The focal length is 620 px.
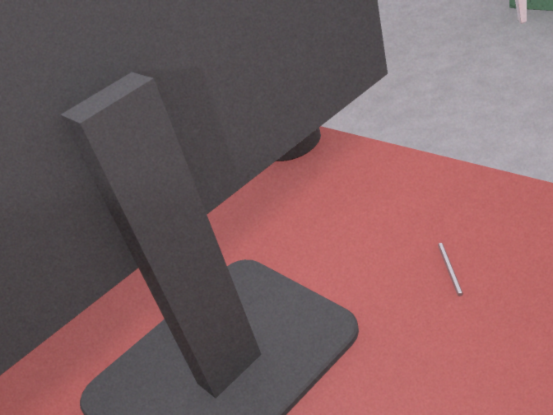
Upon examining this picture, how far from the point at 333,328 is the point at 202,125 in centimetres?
21.6

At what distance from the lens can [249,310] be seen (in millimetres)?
585

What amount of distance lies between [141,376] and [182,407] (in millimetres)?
58

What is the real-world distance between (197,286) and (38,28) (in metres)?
0.211

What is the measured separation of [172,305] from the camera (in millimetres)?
449

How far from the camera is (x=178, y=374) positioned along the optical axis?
0.545m

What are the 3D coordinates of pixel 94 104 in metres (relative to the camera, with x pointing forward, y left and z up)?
(0.371, 0.110, 0.062)

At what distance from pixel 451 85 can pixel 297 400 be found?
1.701 m

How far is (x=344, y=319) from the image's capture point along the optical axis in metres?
0.550

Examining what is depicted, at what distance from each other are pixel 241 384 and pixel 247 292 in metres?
0.106

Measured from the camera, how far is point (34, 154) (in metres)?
0.368

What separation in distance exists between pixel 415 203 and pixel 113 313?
339 mm

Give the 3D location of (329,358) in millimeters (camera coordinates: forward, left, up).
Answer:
(520, -44, -126)

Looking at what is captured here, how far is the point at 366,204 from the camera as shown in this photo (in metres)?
0.683

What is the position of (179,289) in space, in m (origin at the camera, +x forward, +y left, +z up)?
(0.449, 0.070, -0.060)

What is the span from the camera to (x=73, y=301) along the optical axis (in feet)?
1.376

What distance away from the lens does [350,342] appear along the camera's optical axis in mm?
533

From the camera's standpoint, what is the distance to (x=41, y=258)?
0.393 meters
